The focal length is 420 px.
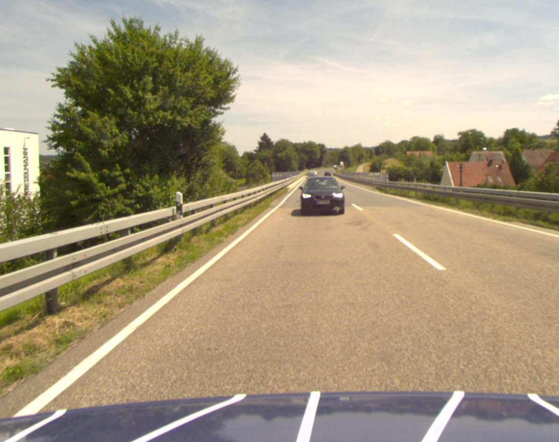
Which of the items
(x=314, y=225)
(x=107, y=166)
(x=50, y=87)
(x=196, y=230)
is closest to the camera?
(x=196, y=230)

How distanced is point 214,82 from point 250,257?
1533 centimetres

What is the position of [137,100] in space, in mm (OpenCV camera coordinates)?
(-6246, -5373, 19099)

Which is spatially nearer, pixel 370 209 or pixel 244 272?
pixel 244 272

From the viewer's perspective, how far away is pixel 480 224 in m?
13.2

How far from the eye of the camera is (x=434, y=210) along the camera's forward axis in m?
18.3

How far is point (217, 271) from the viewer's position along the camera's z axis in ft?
25.6

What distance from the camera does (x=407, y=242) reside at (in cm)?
995

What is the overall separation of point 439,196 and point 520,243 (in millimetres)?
12978

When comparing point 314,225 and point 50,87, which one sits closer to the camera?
point 314,225

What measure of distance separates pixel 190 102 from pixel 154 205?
499cm

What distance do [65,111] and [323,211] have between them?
11.5 metres

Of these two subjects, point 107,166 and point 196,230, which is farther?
point 107,166

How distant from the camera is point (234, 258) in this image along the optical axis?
9.00m

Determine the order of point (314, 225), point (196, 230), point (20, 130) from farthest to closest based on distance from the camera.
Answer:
1. point (20, 130)
2. point (314, 225)
3. point (196, 230)

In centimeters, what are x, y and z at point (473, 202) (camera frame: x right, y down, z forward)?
(861, -80, 1798)

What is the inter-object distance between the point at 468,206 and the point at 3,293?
60.6 feet

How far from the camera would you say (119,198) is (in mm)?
18532

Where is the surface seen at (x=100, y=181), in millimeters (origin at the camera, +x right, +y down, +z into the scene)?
(-7285, -1680, 18218)

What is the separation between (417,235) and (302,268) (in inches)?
185

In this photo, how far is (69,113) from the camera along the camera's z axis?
698 inches

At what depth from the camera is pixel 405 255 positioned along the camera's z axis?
848 cm

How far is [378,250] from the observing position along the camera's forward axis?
30.1 feet
